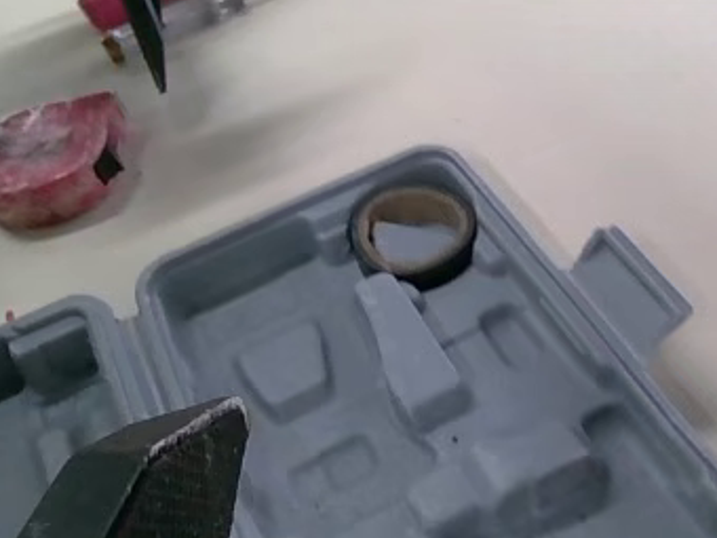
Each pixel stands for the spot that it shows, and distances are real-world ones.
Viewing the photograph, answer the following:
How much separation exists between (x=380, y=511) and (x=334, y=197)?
11.7 cm

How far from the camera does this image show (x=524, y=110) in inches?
12.89

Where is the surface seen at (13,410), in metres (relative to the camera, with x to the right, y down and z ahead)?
(-0.109, 0.046, 0.273)

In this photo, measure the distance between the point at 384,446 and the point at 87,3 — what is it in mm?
296

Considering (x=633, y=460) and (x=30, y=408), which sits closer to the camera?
(x=633, y=460)

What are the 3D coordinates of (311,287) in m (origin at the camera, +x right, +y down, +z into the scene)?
(-0.015, 0.007, 0.280)

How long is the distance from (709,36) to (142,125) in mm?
243

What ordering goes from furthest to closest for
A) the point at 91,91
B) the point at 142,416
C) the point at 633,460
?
1. the point at 91,91
2. the point at 142,416
3. the point at 633,460

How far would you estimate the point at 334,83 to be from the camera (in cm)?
36.6

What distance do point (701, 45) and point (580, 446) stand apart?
8.12 inches

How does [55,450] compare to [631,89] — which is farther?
[631,89]

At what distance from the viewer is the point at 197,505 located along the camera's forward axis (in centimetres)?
8.6

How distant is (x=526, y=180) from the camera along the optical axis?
0.301 meters

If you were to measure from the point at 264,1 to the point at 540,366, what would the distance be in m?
0.262

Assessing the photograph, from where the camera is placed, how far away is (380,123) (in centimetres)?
34.1

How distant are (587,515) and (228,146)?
0.217m

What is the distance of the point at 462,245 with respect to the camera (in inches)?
10.61

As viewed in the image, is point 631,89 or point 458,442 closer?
point 458,442

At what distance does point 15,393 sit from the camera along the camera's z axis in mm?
278

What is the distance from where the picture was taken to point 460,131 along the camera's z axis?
32.7cm

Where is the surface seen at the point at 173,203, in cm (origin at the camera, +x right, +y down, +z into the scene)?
(-7.1, -2.4, 33.5)

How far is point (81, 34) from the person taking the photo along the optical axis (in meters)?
0.435

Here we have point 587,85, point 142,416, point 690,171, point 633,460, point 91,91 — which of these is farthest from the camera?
point 91,91
